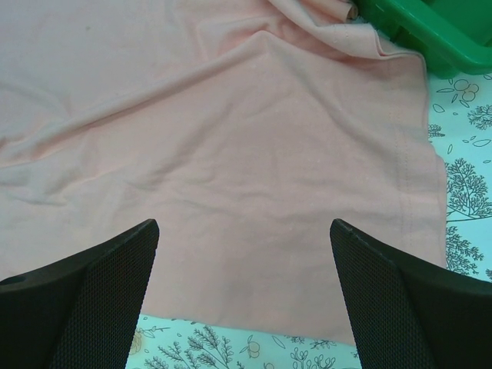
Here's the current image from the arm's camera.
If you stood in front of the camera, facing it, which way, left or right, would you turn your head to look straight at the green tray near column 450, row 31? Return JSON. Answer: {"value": "left"}
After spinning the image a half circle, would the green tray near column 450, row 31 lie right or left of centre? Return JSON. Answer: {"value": "left"}
